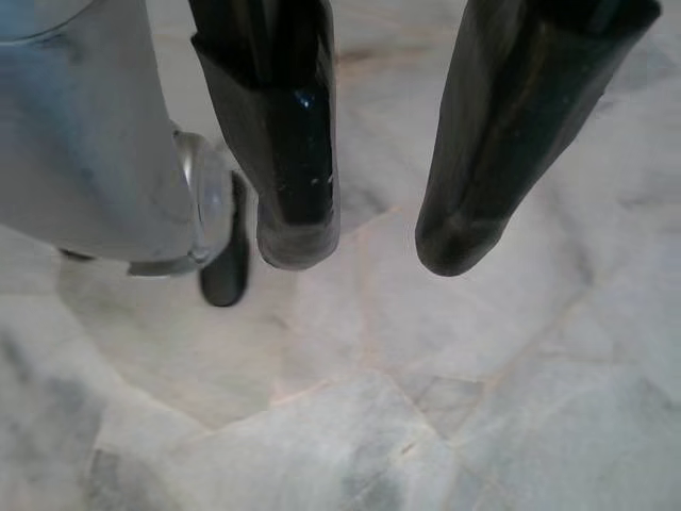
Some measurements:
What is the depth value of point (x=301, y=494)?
573 millimeters
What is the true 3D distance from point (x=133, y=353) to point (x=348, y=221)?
353 millimeters
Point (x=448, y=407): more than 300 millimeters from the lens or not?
yep
